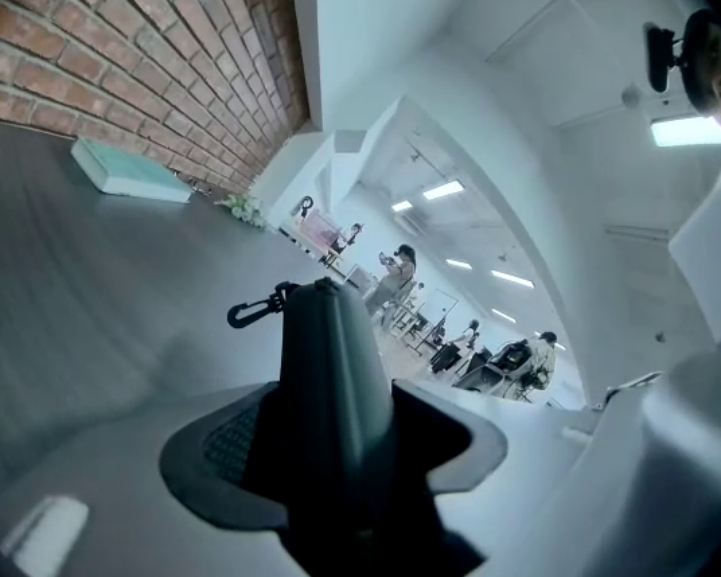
Query: In this image, is the surface at (x=323, y=141) over 60 inches away from the camera? Yes or no?
Result: No.
Query: Less than 7 inches from the camera: is that where the surface at (x=354, y=424) is? Yes or no?
Result: Yes.
Query: please estimate depth for the surface at (x=386, y=223)
In inches, please. A rough figure will do. Just the number.
Result: 193
Query: How far apart, point to point, are the surface at (x=272, y=202) and the surface at (x=331, y=420) (inches)? A rough figure will do. Just the number.
Result: 54
Query: For this image, determine the depth of the surface at (x=445, y=279). In inches, please. A rough figure will do. Just the number.
Result: 204
Query: which of the surface at (x=272, y=202) and the surface at (x=201, y=379) does the camera see from farther away
Result: surface at (x=272, y=202)
Query: Report the depth value at the surface at (x=331, y=420). In inches, please. A rough figure will do. Just the number.
Result: 3
Query: Distance, the surface at (x=445, y=279) to the surface at (x=323, y=141) (inches)? A rough figure will do. Just the number.
Result: 189
